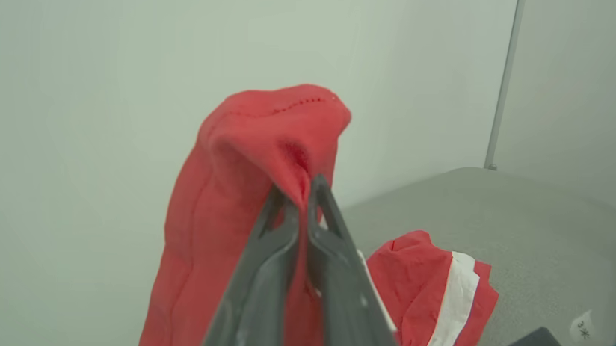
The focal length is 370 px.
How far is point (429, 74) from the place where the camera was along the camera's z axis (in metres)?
1.145

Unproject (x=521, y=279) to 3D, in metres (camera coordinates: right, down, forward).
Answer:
(0.373, 0.187, 0.638)

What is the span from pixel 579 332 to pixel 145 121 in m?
0.703

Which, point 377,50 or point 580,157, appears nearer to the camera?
point 377,50

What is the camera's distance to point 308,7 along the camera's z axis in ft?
2.307

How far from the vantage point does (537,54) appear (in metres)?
1.426

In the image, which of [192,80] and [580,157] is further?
[580,157]

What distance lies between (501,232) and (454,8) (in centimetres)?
73.4

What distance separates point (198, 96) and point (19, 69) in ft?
0.788

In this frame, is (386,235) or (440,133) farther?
(440,133)

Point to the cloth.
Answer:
(235,184)

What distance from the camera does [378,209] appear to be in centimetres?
89.6

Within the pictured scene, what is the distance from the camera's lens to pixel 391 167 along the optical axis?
1.117m

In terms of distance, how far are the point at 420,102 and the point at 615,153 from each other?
895 millimetres

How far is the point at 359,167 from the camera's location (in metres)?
0.982

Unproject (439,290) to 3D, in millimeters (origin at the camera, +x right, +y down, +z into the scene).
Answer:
(174, 155, 483)

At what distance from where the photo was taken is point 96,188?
1.642 ft

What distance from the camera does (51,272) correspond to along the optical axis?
0.482 metres
